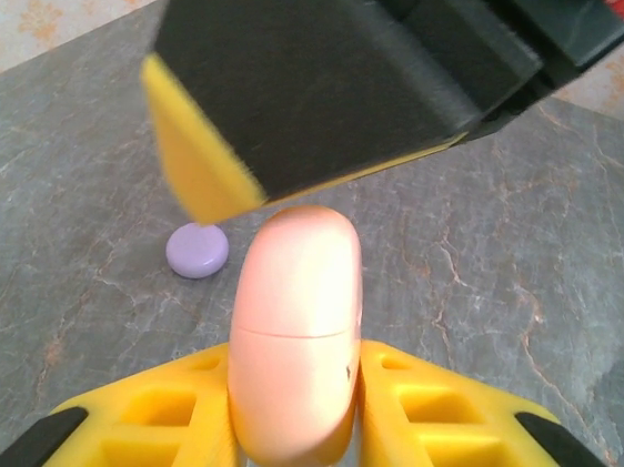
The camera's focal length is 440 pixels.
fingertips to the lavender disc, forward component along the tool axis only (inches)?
8.6 in

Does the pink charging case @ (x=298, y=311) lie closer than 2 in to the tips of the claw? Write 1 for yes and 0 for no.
1

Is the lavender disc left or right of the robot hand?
left

